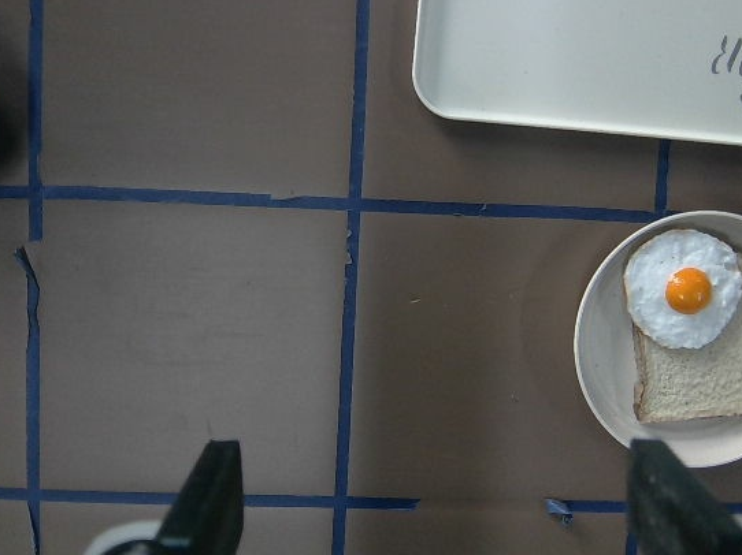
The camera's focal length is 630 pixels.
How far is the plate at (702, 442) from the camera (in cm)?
49.6
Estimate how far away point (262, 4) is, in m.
0.48
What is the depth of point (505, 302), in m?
0.50
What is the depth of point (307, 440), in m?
0.50
